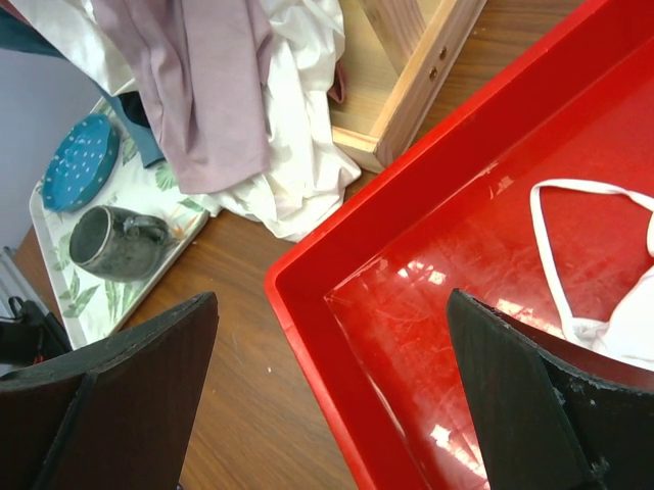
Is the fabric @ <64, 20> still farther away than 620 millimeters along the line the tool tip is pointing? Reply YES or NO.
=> NO
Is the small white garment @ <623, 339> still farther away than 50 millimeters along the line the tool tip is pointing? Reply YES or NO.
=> NO
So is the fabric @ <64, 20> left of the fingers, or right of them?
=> The fabric @ <64, 20>? left.
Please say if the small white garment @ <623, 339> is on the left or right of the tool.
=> Hmm, right.
